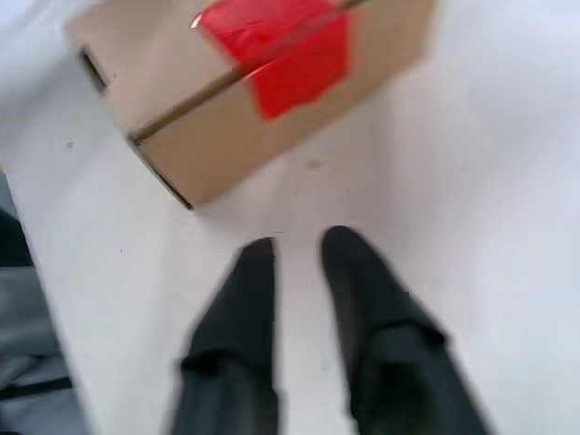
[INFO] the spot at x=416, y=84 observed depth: 0.19 m
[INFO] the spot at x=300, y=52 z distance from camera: 0.14 m
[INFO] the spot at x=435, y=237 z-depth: 0.15 m
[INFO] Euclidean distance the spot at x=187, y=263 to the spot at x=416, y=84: 0.15 m
